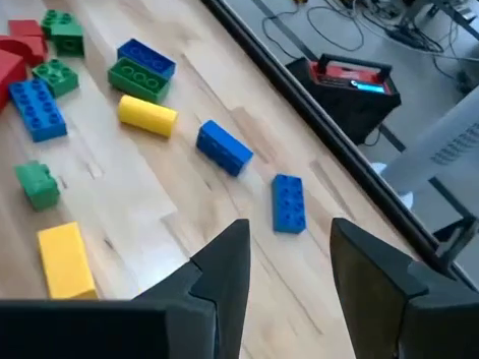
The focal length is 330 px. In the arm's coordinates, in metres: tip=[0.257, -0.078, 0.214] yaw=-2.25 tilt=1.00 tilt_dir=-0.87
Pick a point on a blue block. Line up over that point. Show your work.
Blue block: pixel (36, 105)
Where the gripper would land: (193, 341)
Gap right in the picture ≈ -0.187 m
Gap up in the picture ≈ 0.201 m
Picture right, in the arm's axes = (cos(yaw), sin(yaw)) = (cos(-2.25), sin(-2.25)) = (-0.628, -0.778)
Picture up, in the arm's axes = (-sin(yaw), cos(yaw)) = (0.778, -0.628)
Move = gap right · picture right + gap up · picture up = -0.187 · (-0.628, -0.778) + 0.201 · (0.778, -0.628) = (0.274, 0.019) m
Goal = tip + move = (0.257, -0.078) + (0.274, 0.019) = (0.531, -0.059) m
Length of the move = √(0.274² + 0.019²) = 0.275 m
Lined up before moving (within 0.02 m)? 0.275 ≥ 0.02, so no
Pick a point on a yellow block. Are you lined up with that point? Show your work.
Yellow block: pixel (70, 282)
Where the gripper would land: (193, 341)
Gap right in the picture ≈ -0.103 m
Gap up in the picture ≈ 0.030 m
Picture right, in the arm's axes = (cos(yaw), sin(yaw)) = (cos(-2.25), sin(-2.25)) = (-0.628, -0.778)
Picture up, in the arm's axes = (-sin(yaw), cos(yaw)) = (0.778, -0.628)
Move = gap right · picture right + gap up · picture up = -0.103 · (-0.628, -0.778) + 0.030 · (0.778, -0.628) = (0.088, 0.061) m
Goal = tip + move = (0.257, -0.078) + (0.088, 0.061) = (0.345, -0.017) m
Length of the move = √(0.088² + 0.061²) = 0.107 m
Lined up (within 0.02 m)? 0.107 ≥ 0.02, so no
